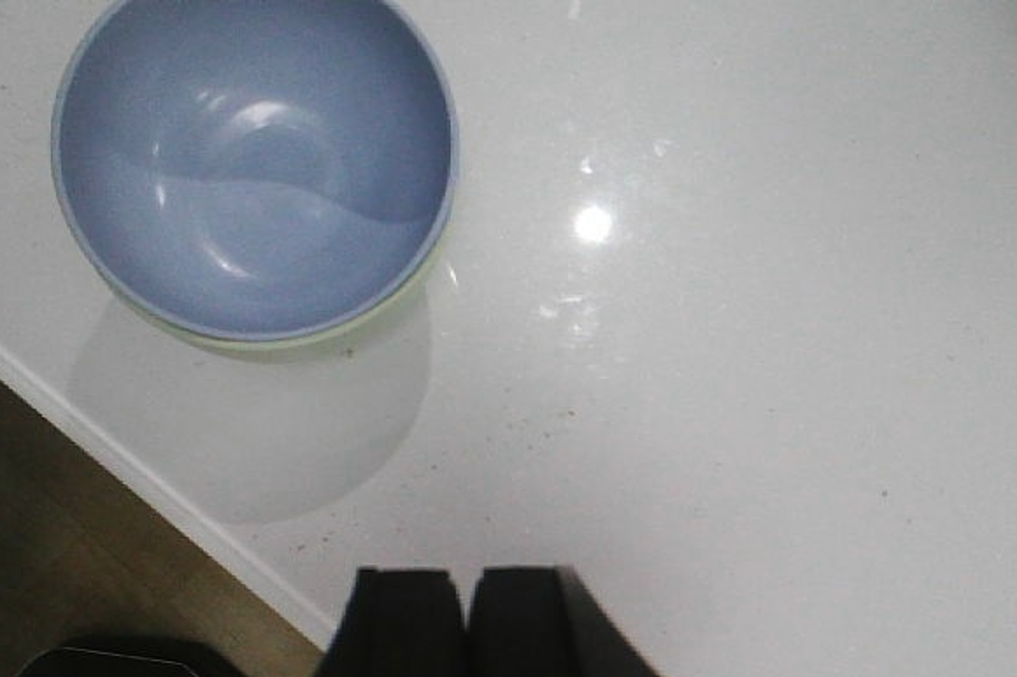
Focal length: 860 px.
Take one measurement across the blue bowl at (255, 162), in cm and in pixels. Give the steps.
Actual span ~ 13.2 cm
Edge pixels: (55, 171), (453, 171)
Span in pixels = 453 - 55 = 398 px
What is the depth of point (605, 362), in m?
0.346
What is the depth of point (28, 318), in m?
0.352
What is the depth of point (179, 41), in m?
0.316
